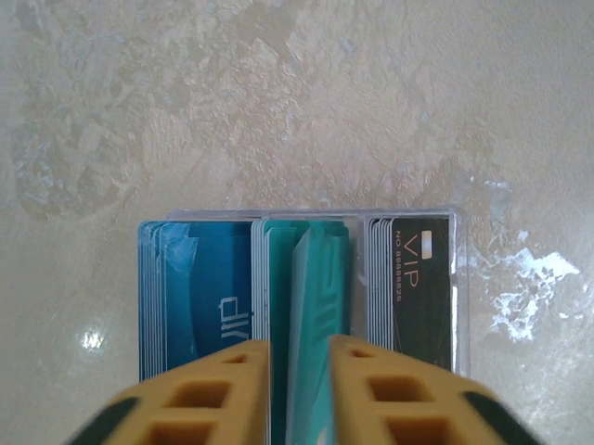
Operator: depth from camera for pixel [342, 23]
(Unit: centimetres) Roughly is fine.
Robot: 18 cm
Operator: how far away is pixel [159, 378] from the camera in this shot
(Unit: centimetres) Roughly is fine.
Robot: 7 cm
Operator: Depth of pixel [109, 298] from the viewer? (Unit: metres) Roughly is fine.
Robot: 0.20 m
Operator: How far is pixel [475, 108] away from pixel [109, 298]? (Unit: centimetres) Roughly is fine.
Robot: 21 cm
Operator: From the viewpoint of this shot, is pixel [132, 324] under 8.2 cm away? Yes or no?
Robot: no
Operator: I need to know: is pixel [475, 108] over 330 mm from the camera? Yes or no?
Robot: no
